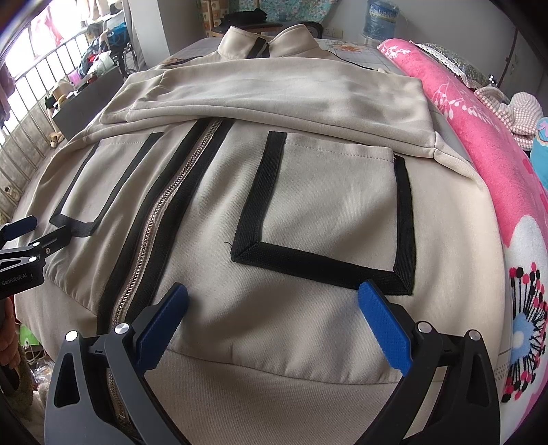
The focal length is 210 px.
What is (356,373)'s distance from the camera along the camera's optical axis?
0.273 feet

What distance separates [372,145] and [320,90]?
3.44 inches

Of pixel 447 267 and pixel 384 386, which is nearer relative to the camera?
pixel 384 386

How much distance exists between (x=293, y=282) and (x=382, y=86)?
274 mm

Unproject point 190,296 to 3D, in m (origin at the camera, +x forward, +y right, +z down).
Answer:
(0.107, -0.045, 0.039)

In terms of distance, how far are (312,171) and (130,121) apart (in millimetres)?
218

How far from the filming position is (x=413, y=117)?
0.540ft

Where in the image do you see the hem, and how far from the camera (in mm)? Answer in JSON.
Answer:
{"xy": [274, 370], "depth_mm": 87}

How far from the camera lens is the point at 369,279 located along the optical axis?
0.102 meters

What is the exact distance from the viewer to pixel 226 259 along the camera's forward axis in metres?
0.116

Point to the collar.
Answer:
[266, 38]

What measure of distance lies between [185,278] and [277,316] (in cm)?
5.7

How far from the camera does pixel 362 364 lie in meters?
0.085

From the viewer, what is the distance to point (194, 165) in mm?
156

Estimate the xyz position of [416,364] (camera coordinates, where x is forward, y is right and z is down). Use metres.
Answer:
(0.044, 0.046, 0.044)

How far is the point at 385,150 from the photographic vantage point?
6.04 inches

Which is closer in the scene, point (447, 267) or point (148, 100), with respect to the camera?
point (447, 267)

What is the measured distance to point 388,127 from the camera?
0.508 feet

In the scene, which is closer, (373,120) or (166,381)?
(166,381)
